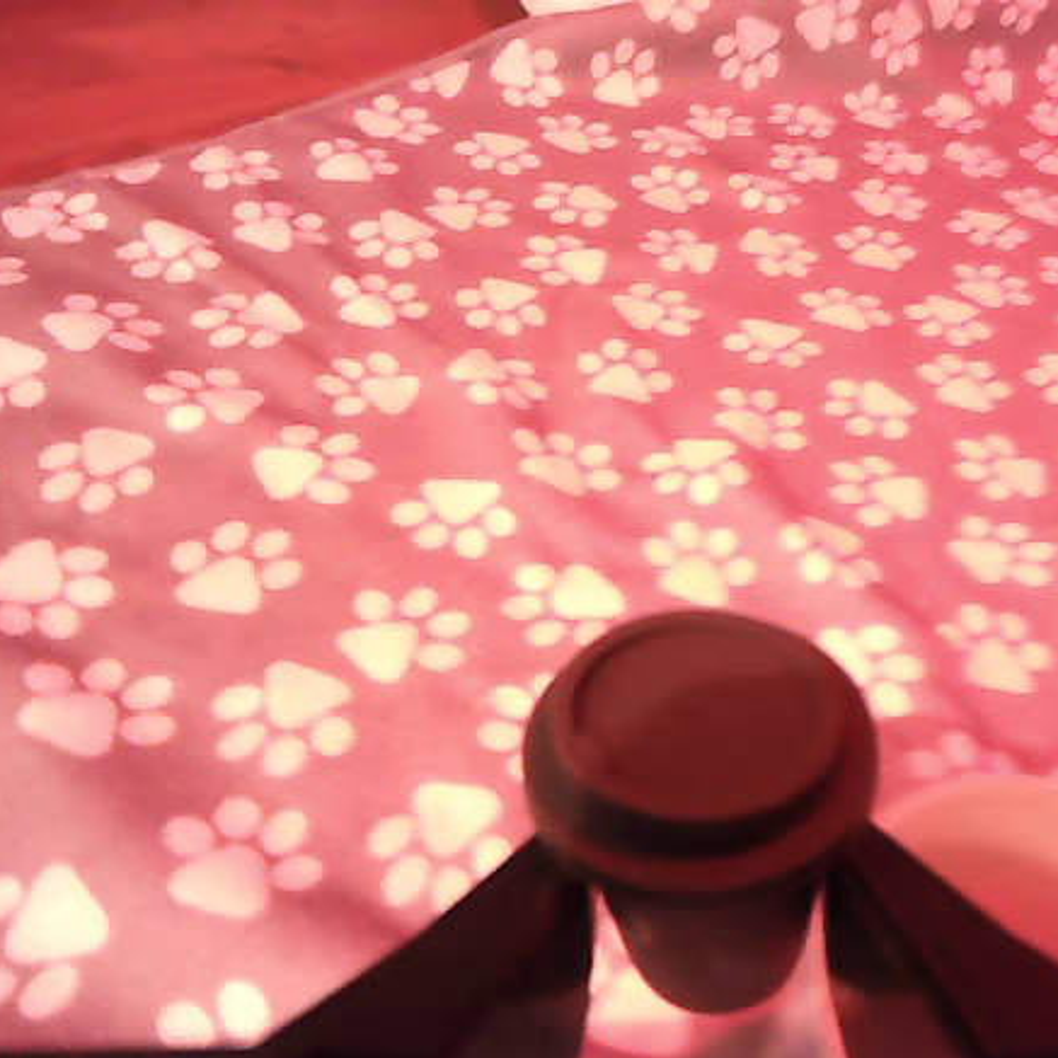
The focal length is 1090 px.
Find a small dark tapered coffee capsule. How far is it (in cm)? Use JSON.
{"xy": [703, 749], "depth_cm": 10.0}
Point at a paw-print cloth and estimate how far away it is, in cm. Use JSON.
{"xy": [841, 320], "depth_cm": 41.6}
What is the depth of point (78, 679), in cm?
26.2
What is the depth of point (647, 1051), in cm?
22.5
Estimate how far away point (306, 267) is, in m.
0.383
